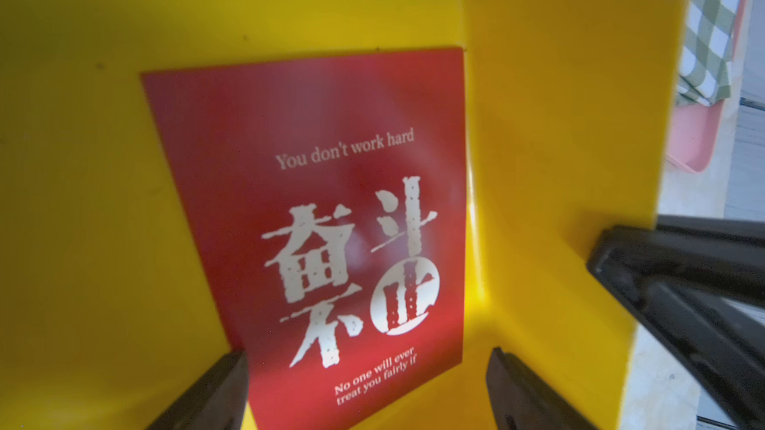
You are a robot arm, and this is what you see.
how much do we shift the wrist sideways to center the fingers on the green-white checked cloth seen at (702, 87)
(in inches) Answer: 13.6 inches right
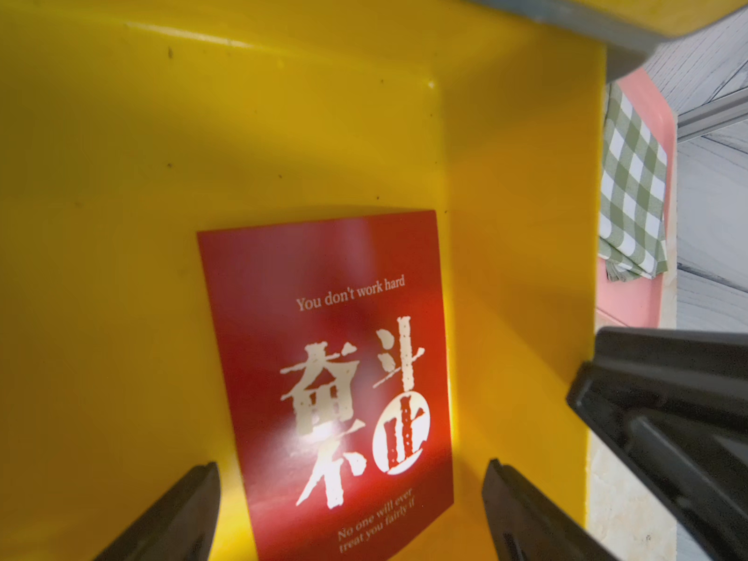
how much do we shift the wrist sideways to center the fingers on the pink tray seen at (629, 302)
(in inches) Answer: 13.4 inches right
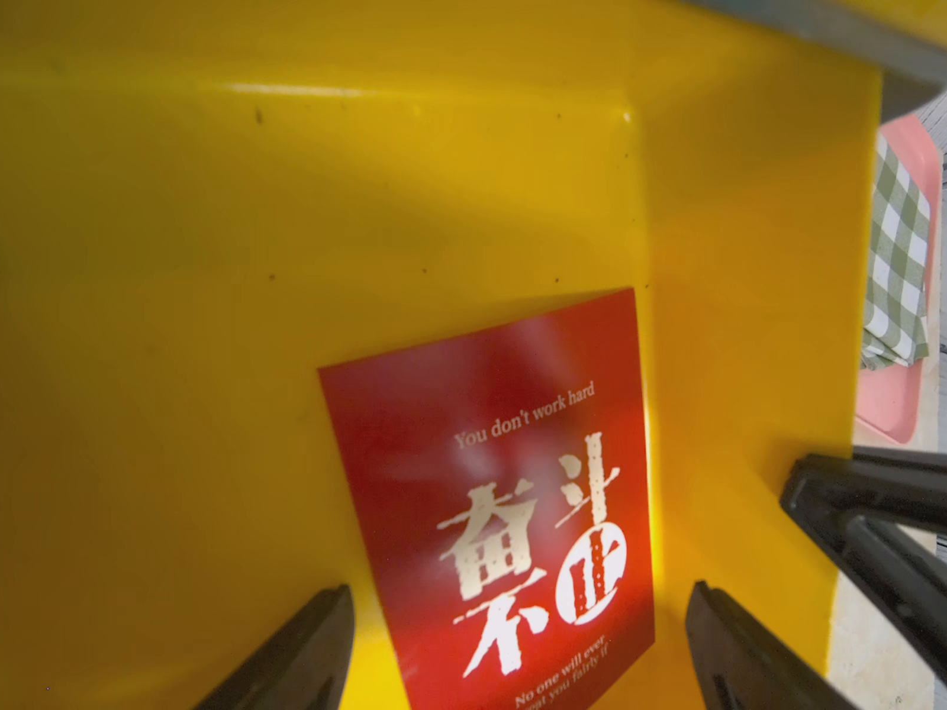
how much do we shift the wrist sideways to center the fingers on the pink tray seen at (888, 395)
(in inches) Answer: 13.9 inches right
